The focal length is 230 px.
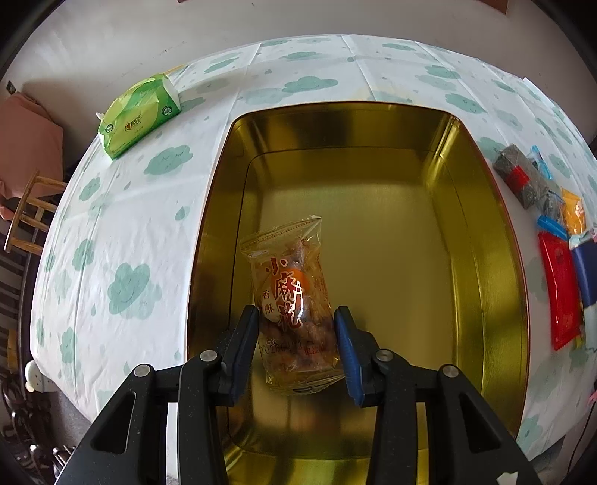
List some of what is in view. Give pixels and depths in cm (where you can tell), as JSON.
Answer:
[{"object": "red packet", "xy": [560, 287]}, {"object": "open gold tin", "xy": [373, 119], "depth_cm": 14.7}, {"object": "wooden chair", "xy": [30, 212]}, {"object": "green tissue pack", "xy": [138, 115], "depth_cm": 22.1}]

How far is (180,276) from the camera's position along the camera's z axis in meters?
0.164

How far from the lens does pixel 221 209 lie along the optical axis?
0.447 feet

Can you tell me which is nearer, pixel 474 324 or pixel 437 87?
pixel 474 324

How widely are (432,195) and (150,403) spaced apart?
21.2cm

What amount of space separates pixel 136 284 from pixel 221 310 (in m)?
0.106

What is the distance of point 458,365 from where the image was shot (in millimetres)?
114

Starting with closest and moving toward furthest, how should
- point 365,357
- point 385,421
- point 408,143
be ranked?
point 385,421
point 365,357
point 408,143

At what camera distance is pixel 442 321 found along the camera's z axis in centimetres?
12.6

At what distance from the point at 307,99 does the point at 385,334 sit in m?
0.245

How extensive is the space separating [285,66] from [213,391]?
0.381 metres

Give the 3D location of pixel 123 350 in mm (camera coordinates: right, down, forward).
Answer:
(-155, 87, 148)

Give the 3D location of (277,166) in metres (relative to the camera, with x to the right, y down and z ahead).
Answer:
(-0.017, -0.073, 0.185)

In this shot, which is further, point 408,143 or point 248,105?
point 248,105

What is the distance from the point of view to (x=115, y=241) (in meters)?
0.191

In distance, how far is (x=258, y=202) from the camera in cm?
17.5

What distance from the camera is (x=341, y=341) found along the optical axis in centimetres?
9.6

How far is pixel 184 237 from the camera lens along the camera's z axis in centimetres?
17.6
